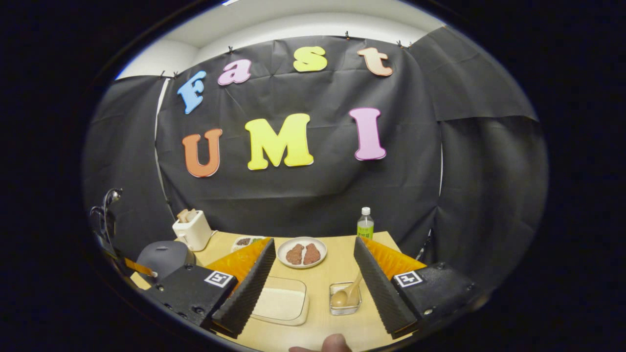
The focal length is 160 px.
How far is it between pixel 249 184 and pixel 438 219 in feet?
3.789

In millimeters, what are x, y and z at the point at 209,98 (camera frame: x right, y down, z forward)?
(-660, -582, 682)

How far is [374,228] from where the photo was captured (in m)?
0.795

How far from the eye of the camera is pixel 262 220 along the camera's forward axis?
819 millimetres

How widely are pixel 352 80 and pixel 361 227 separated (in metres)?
0.839

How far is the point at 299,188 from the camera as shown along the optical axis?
2.599 feet

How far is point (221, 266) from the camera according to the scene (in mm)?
77

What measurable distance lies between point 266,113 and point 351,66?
60.7 centimetres

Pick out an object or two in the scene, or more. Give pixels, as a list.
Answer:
- chopstick holder (345, 299)

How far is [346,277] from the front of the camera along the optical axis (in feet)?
1.349

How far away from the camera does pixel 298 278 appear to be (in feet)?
1.402

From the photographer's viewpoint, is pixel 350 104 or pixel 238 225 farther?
pixel 238 225

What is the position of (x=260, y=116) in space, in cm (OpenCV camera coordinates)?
(-28.7, -38.6, 75.0)

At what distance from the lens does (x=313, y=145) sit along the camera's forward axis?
2.526 ft

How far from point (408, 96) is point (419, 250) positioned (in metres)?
1.146

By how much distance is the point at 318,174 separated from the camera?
2.556 ft

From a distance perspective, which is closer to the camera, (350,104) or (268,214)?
(350,104)
